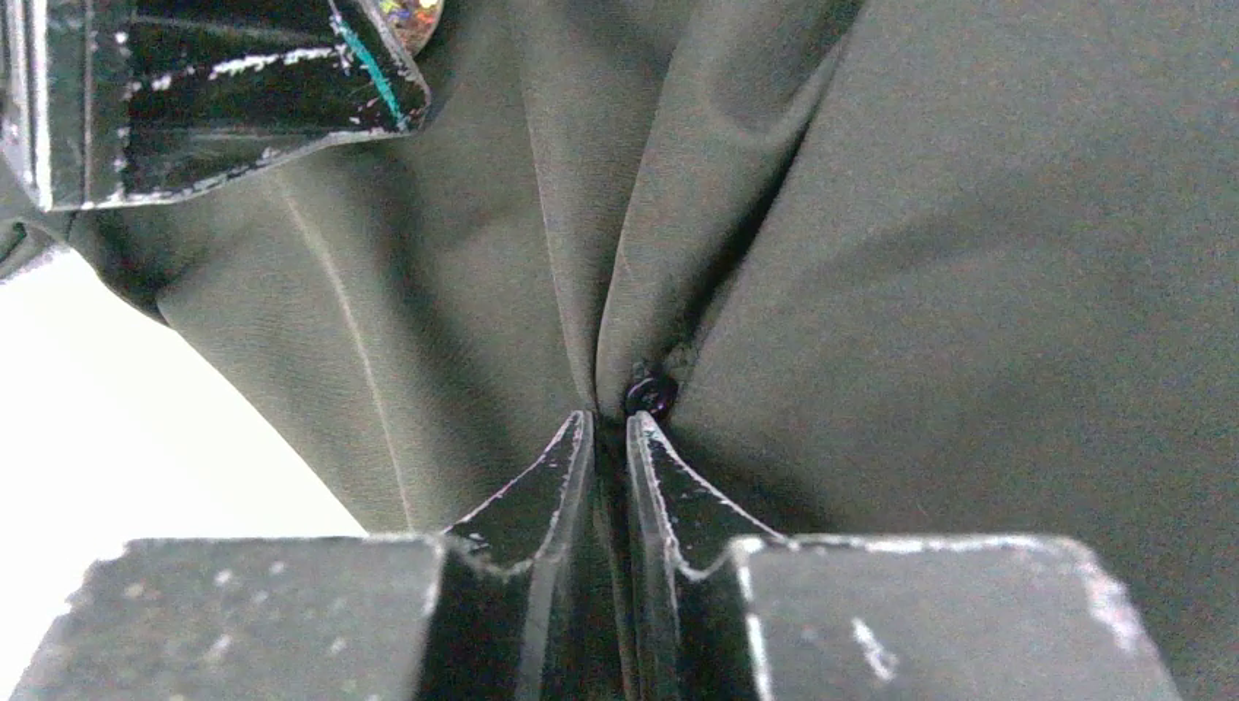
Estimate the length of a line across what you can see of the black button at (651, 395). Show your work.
Physical size ≈ 1.2 cm
Edge pixels: (626, 393), (676, 398)
Apparent size = √((676 - 626)² + (398 - 393)²) = 50 px
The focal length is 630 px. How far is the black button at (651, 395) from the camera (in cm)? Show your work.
Depth = focal length · physical size / apparent size = 630 · 1.2 / 50 = 15.1 cm
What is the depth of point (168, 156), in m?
0.112
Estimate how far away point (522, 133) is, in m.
0.163
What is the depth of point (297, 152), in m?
0.136
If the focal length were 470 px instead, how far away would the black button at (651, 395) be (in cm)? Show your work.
Depth = focal length · physical size / apparent size = 470 · 1.2 / 50 = 11.3 cm
